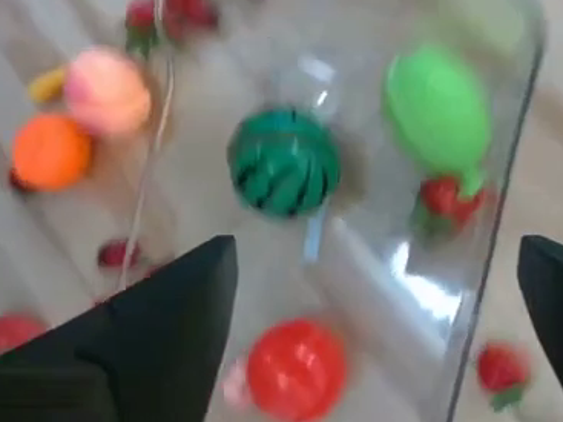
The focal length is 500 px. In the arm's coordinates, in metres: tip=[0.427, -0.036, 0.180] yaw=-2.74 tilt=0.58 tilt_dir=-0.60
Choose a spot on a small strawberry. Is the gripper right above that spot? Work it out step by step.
Small strawberry: at (447, 197)
Spot straight below the gripper: (471, 241)
Offset right in the picture ≈ -0.008 m
Offset up in the picture ≈ 0.022 m
Picture right, in the arm's axes = (cos(yaw), sin(yaw)) = (cos(-2.74), sin(-2.74)) = (-0.920, -0.391)
Picture up, in the arm's axes = (-sin(yaw), cos(yaw)) = (0.391, -0.920)
Move = offset right × picture right + offset up × picture up = -0.008 × (-0.920, -0.391) + 0.022 × (0.391, -0.920) = (0.016, -0.017) m
Goal = tip + move = (0.427, -0.036) + (0.016, -0.017) = (0.443, -0.053) m
Distance to move = √(0.016² + (-0.017)²) = 0.023 m
Lined up (within 0.02 m)? 0.023 ≥ 0.02, so no
